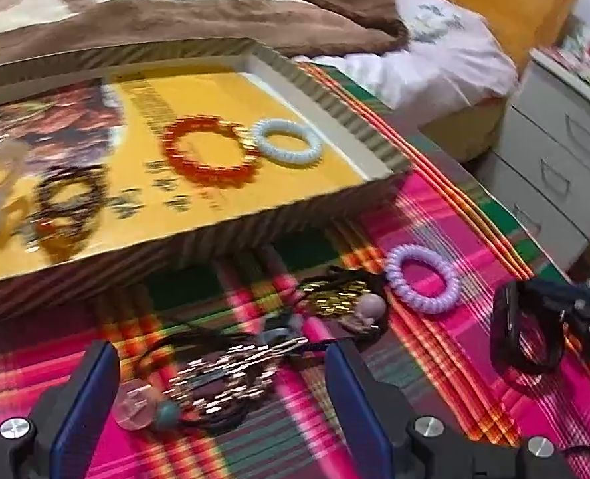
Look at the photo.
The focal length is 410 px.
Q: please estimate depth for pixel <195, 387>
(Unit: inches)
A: approx. 6.3in
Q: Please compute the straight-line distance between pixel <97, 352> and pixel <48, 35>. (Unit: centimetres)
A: approx. 57.9cm
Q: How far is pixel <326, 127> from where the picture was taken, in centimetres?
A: approx. 33.1cm
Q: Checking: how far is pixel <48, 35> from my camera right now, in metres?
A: approx. 0.465m
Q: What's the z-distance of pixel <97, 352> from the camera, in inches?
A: approx. 3.9in
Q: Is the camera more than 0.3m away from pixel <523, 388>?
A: no
